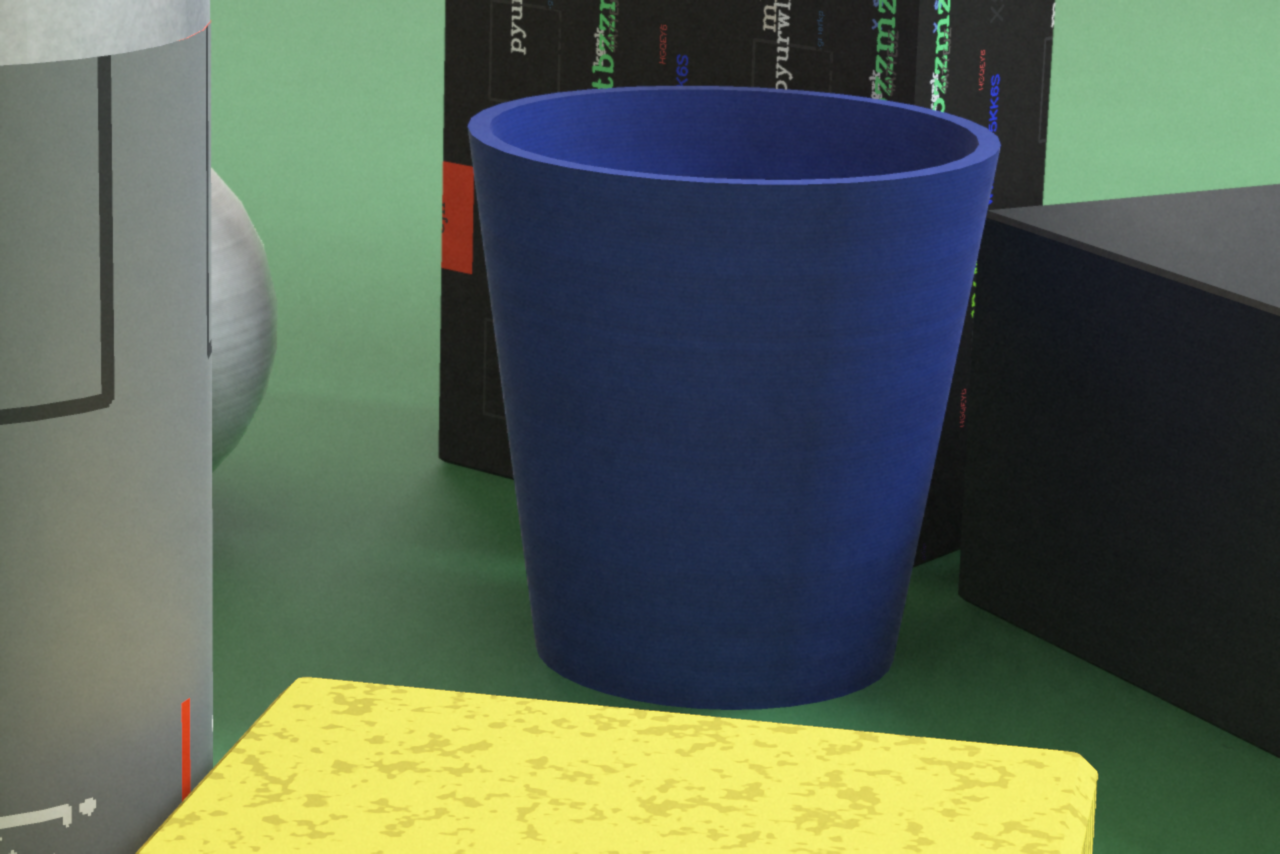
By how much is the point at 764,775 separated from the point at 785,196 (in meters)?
0.099

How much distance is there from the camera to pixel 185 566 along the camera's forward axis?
387 mm

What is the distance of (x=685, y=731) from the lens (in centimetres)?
39.4

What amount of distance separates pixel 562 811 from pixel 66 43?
9.6 centimetres

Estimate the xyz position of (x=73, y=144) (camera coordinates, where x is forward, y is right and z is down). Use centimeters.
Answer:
(35.9, -5.9, -2.9)

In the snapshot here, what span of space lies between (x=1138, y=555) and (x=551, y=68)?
0.448 feet

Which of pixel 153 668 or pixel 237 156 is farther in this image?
pixel 237 156

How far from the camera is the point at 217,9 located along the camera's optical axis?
1089 millimetres

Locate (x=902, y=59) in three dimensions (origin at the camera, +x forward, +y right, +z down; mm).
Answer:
(522, 40, -55)

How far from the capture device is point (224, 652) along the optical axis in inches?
19.66

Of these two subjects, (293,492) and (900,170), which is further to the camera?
(293,492)

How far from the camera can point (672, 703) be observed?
483 mm

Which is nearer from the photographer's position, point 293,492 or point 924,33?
point 924,33

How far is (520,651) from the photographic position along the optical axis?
50.4 cm

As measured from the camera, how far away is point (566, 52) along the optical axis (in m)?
0.563

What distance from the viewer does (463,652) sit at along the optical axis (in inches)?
19.78

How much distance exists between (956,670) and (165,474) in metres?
0.159

